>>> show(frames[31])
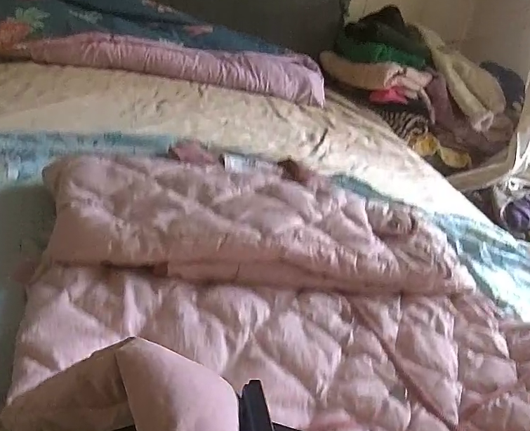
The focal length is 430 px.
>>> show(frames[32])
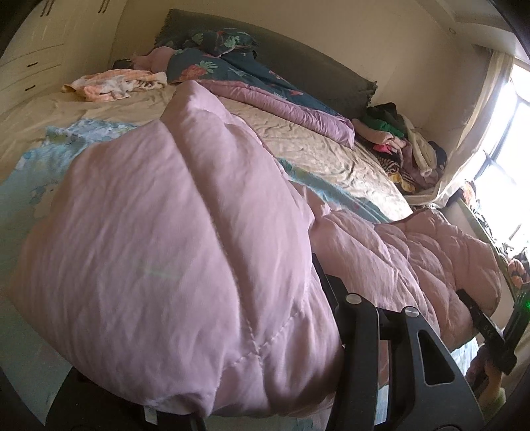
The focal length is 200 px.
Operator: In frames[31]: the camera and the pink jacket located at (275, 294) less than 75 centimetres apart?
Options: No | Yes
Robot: Yes
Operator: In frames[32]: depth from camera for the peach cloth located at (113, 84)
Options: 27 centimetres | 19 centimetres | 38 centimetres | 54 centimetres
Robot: 54 centimetres
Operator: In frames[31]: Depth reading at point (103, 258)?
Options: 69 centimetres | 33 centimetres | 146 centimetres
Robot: 33 centimetres
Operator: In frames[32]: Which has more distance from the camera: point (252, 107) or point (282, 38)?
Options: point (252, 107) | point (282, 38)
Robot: point (282, 38)
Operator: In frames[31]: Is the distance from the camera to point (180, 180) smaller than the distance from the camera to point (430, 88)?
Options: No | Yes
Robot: Yes
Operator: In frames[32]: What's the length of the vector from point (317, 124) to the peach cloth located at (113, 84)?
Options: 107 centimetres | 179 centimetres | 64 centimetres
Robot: 107 centimetres
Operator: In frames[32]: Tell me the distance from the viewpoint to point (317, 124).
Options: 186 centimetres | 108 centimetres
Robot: 108 centimetres
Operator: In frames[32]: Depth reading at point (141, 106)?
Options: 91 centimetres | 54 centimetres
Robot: 54 centimetres
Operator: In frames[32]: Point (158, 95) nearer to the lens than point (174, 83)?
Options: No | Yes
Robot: Yes
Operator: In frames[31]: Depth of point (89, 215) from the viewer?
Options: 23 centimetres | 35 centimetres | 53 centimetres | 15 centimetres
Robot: 35 centimetres
